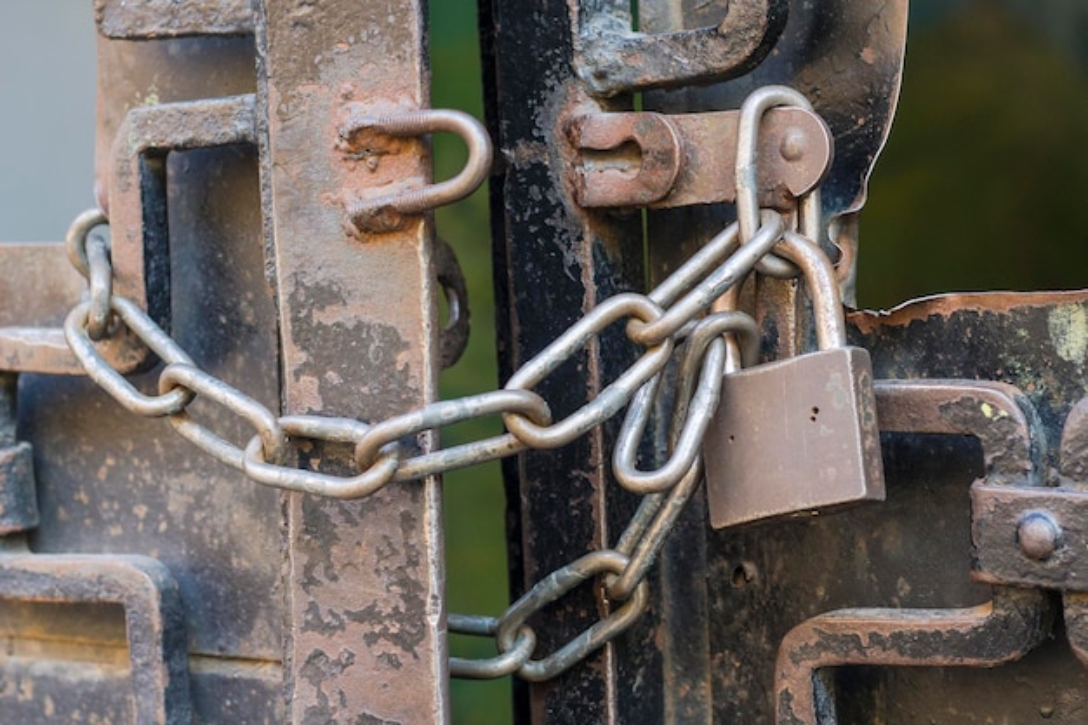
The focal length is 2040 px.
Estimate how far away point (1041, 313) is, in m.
0.76
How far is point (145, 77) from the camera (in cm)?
85.8
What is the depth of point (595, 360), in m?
0.80
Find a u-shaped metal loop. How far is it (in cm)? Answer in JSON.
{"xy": [430, 193], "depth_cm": 72.5}
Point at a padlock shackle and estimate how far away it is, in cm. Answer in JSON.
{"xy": [817, 287], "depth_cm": 73.3}
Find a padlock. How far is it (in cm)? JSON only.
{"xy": [796, 421], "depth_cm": 72.0}
